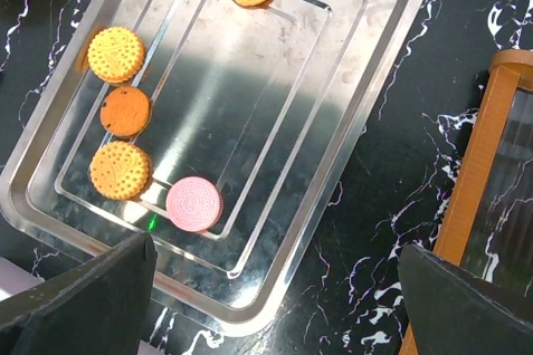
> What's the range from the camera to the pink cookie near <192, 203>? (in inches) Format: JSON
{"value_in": 14.0}
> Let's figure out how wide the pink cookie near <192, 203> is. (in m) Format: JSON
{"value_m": 0.047}
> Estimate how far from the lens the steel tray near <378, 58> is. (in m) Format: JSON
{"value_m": 0.365}
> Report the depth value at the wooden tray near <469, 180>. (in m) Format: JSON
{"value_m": 0.332}
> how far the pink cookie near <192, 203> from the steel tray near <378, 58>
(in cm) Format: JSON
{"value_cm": 19.5}
